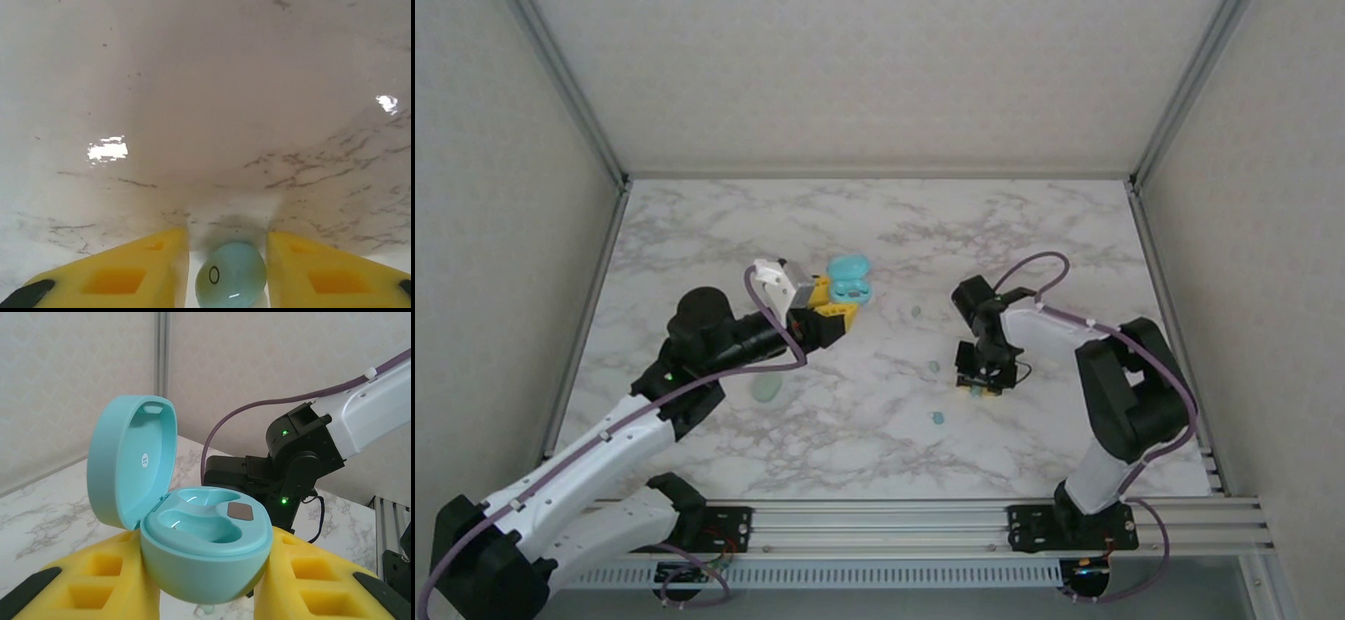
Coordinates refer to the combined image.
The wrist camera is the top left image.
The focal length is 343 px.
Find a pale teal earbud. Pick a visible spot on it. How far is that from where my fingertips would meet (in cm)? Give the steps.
Where the fingertips would meet: at (227, 244), depth ≈ 9.3 cm
Pale teal earbud: at (230, 278), depth ≈ 8.5 cm
Ahead = object depth - fingertip depth = 8.5 - 9.3 = -0.8 cm
Right of the fingertips ≈ 0.1 cm
Down from the fingertips ≈ 0.5 cm
Total distance = √(ahead² + right² + down²) = √((-0.8)² + 0.1² + 0.5²) = 0.9 cm
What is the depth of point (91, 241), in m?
0.096
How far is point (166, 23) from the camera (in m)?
0.066
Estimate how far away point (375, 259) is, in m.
0.093
